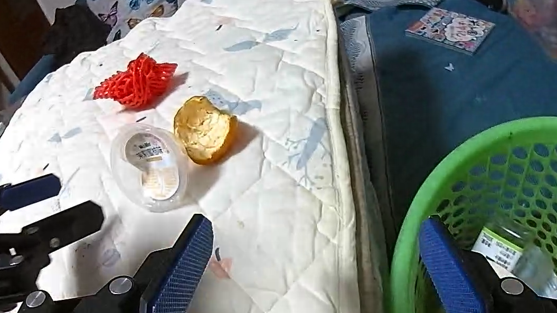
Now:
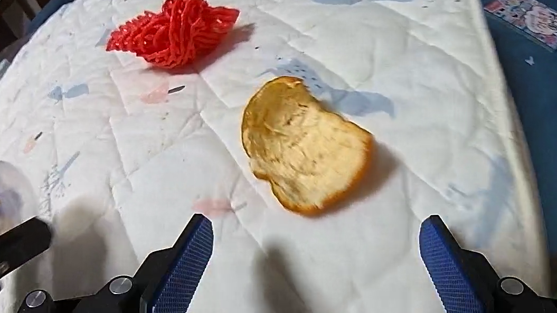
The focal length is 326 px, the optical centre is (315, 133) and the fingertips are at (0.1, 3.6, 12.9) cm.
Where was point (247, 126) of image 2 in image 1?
[176, 126]
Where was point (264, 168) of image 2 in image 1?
[186, 147]
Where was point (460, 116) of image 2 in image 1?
[299, 101]
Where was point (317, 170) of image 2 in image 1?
[215, 145]
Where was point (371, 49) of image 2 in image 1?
[254, 75]
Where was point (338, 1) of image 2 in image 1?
[242, 48]
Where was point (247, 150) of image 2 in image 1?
[177, 139]
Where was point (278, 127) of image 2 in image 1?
[195, 126]
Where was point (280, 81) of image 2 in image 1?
[193, 99]
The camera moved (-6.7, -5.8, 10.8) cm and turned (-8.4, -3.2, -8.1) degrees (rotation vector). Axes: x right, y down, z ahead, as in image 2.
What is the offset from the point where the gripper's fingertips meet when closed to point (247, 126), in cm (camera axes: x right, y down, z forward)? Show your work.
Match in image 1: (176, 126)
Lens distortion: small
Without the rotation = (176, 126) rotated by (8.4, 3.2, 8.1) degrees = (200, 60)
Parallax in y = 60 - 126 = -66 px
Pixels from centre = 60 - 133 = -73 px
Depth = (focal length · move down - pixels from centre · move ahead) / parallax = (326 · (-5.8) - (-73) · 10.8) / (-66) = (-1890.8 - (-788.4)) / (-66) = -1102.4 / (-66) = 16.7 cm
Right of the camera = (x - centre x) · depth / focal length = (247 - 315) · 16.7 / 326 = -3.5 cm
Down from the camera = (y - centre y) · depth / focal length = (126 - 133) · 16.7 / 326 = -0.4 cm
Offset = (right, down, depth) - fingertips = (-3.5, -0.4, 16.7) - (0.1, 3.6, 12.9) = (-3.6, -4.0, 3.8) cm
Between the fingers? no
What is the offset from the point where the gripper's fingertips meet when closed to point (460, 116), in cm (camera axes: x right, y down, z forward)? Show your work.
Match in image 1: (299, 101)
Lens distortion: too large to triangulate
Depth by eye ≈ 15.9 cm
Right of the camera ≈ 7.6 cm
Down from the camera ≈ -0.9 cm
Offset = (right, down, depth) - fingertips = (7.6, -0.9, 15.9) - (0.1, 3.6, 12.9) = (7.5, -4.5, 3.0) cm
Between the fingers? no
